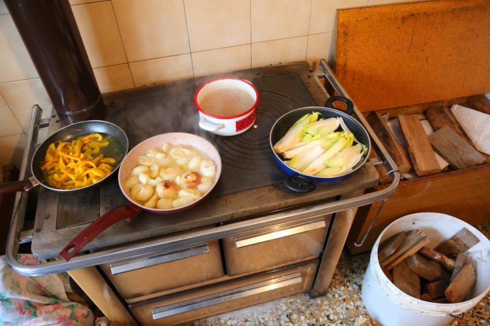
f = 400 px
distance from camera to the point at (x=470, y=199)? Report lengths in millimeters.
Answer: 1483 millimeters
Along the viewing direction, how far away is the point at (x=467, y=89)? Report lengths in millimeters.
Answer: 1568 millimeters
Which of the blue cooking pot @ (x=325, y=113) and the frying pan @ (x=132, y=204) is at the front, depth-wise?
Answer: The frying pan
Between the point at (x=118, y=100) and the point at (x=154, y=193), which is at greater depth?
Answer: The point at (x=118, y=100)
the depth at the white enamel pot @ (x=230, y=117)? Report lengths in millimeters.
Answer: 1053 millimeters
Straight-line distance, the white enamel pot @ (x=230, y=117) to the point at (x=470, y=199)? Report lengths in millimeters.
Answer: 995 millimeters
